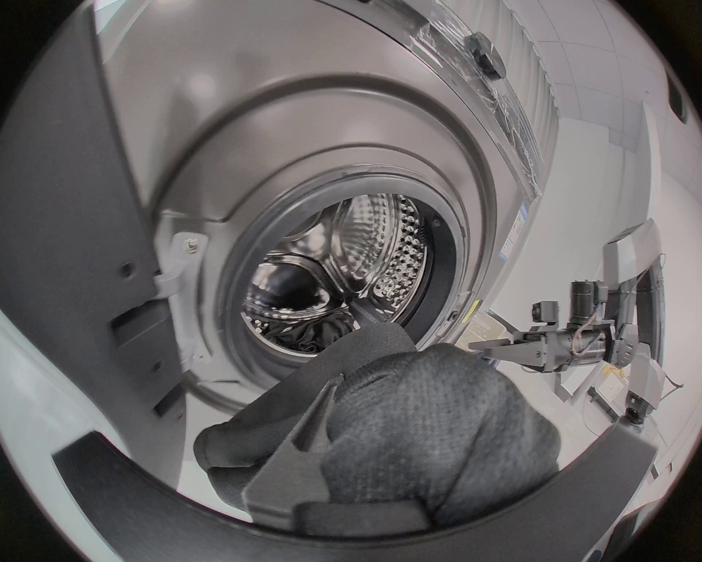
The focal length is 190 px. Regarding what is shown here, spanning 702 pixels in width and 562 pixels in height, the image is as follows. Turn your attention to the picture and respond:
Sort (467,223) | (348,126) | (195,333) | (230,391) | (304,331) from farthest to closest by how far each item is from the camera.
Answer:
1. (304,331)
2. (467,223)
3. (230,391)
4. (195,333)
5. (348,126)

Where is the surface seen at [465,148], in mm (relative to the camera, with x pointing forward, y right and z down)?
(157, 122, -140)

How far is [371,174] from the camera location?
0.447 feet

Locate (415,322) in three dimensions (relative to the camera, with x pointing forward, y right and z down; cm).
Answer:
(33.3, 12.0, 7.7)

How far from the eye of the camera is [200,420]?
180mm

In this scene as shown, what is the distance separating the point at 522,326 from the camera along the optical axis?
1.664 metres

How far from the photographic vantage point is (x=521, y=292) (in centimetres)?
172.0

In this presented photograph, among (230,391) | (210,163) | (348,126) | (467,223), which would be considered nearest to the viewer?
(210,163)

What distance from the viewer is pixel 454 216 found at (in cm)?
19.7

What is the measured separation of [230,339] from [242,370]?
5.0cm

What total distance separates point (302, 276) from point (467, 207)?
15.60 inches

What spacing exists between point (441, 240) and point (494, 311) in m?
2.431

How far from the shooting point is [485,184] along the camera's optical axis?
0.632 ft

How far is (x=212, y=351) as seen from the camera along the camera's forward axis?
0.505 ft

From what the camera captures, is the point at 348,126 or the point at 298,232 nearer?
the point at 348,126

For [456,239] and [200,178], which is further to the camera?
[456,239]

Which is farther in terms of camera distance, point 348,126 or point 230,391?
point 230,391

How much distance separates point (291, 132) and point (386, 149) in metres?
0.077

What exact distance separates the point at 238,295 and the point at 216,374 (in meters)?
0.111

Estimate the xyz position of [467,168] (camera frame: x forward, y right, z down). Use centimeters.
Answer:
(17.3, 13.2, -12.6)

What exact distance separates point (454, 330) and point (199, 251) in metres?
0.418

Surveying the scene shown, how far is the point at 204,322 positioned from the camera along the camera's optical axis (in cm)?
13.7

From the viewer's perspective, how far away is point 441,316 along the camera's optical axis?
0.978 ft
